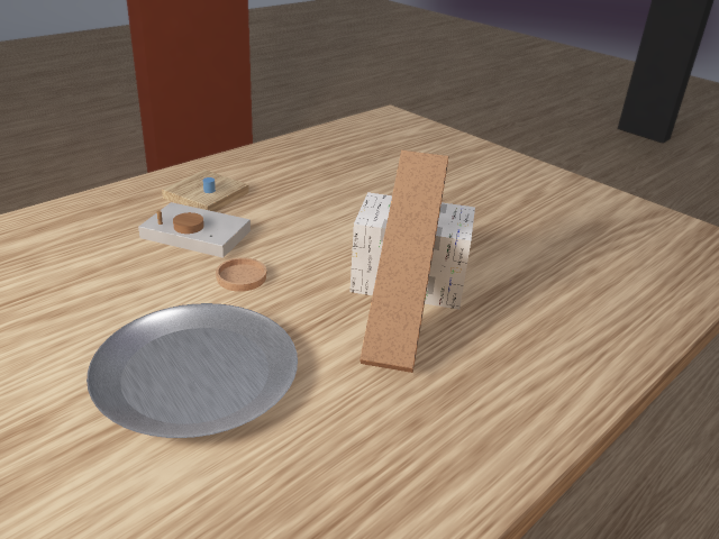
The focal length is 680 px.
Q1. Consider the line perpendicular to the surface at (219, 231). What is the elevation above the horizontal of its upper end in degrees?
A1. ~90 degrees.

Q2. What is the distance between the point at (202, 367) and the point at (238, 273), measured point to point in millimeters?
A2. ~151 millimetres.

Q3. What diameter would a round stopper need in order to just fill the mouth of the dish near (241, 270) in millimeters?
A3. ~46 millimetres.

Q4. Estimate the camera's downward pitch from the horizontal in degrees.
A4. ~32 degrees.

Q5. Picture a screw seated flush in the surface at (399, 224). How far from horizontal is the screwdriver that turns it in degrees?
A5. ~54 degrees.

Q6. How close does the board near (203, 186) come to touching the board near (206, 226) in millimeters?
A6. ~14 millimetres.

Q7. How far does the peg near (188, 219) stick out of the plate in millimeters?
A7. ~9 millimetres.

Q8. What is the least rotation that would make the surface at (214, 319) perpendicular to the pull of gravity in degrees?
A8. ~21 degrees.

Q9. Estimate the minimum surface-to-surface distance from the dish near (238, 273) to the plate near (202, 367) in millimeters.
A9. ~41 millimetres.

